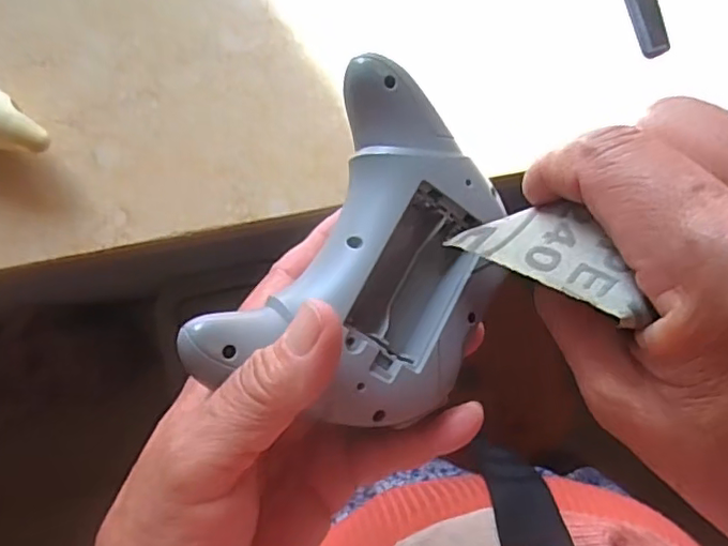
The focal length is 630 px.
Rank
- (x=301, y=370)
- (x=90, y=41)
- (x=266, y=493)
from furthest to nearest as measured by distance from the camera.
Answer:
1. (x=90, y=41)
2. (x=266, y=493)
3. (x=301, y=370)

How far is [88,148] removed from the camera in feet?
1.083

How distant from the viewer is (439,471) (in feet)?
1.285

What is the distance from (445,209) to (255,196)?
0.141 metres

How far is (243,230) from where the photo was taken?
1.121 feet

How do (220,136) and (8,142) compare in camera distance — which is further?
(220,136)

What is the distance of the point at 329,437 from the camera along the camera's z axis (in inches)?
9.52

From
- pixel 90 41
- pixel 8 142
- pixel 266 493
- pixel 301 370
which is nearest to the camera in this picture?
pixel 301 370

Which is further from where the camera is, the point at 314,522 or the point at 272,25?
the point at 272,25

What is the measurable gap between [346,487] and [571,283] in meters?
0.132

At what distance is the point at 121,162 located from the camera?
0.333 metres

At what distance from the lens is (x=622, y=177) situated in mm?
140

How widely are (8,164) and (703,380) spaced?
328mm

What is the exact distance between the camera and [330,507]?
0.783ft

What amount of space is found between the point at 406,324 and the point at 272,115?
0.163 metres

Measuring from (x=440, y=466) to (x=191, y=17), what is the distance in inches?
11.91

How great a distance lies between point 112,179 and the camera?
0.332 meters

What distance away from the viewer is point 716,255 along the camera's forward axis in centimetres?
12.1

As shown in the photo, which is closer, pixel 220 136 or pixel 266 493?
pixel 266 493

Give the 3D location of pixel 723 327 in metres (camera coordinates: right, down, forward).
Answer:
(0.070, 0.010, 0.122)

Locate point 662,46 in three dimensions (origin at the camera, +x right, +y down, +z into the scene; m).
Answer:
(0.177, -0.135, 0.375)

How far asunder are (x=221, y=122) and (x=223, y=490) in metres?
0.218

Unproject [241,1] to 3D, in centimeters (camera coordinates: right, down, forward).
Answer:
(-6.7, -14.8, 34.5)
